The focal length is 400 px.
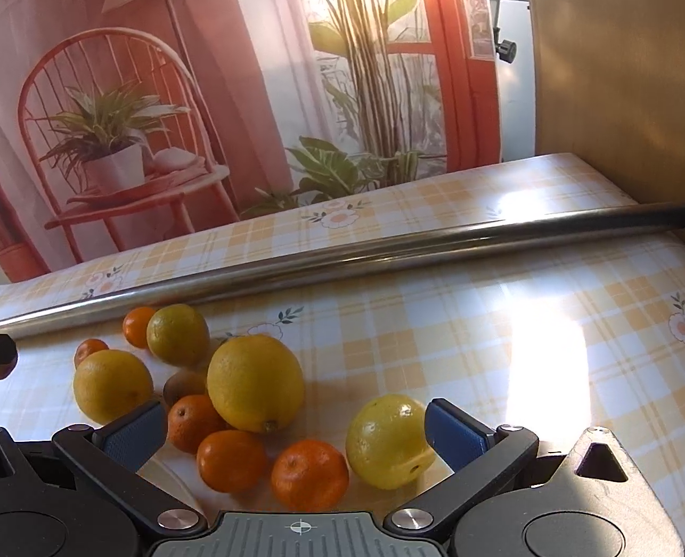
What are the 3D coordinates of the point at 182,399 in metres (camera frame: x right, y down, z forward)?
(-0.097, 0.073, 0.221)

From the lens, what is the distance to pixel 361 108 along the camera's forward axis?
62.6 cm

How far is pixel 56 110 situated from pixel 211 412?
2.333 ft

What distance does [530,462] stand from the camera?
0.257 feet

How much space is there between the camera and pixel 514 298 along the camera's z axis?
10.81 inches

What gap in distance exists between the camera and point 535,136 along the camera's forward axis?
50.6 cm

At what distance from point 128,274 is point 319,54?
1.447ft

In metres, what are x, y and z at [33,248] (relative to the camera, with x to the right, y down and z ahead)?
(-0.740, -0.091, 0.753)

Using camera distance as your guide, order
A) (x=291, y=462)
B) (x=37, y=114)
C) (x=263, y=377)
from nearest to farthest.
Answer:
(x=291, y=462), (x=263, y=377), (x=37, y=114)

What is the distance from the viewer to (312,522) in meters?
0.06

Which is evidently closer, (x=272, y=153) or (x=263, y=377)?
(x=263, y=377)

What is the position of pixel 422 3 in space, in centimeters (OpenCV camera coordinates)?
(13.6, -42.7, 50.6)

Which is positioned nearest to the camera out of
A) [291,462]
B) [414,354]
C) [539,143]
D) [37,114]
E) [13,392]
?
[291,462]

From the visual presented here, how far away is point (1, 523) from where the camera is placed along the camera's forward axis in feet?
0.12

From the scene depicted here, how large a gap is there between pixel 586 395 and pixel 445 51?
0.56 metres

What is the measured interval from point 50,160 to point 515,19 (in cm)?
101.9

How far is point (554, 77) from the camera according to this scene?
16.72 inches

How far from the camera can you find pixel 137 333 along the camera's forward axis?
28.6cm

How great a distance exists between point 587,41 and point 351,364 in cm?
47.1

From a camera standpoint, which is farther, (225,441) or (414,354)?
(414,354)

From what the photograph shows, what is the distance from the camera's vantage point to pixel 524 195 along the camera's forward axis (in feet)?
1.25

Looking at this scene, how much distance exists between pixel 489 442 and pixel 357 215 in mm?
331

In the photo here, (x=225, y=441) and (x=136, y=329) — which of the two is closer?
(x=225, y=441)
